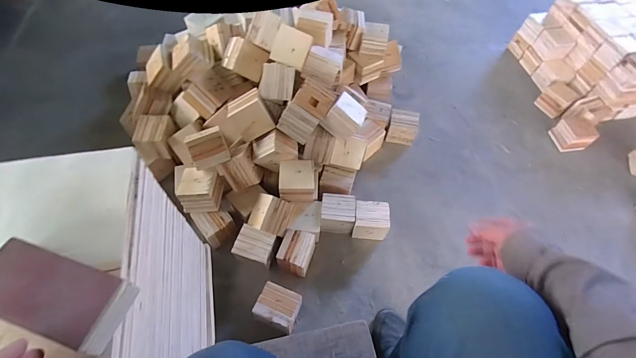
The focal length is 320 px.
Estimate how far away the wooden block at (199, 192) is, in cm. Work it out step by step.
Opposite edges: (174, 189), (223, 189)
Actual size ≈ 13.6 cm
Size in pixels = 223 − 174 = 49 px
Depth = focal length × actual size / size in pixels = 320 × 13.6 / 49 = 88.8 cm
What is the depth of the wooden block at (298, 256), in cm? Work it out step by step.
Opposite edges: (303, 231), (289, 271)
Actual size ≈ 11.8 cm
Size in pixels = √((303 − 289)² + (271 − 231)²) = 42 px
Depth = focal length × actual size / size in pixels = 320 × 11.8 / 42 = 89.9 cm
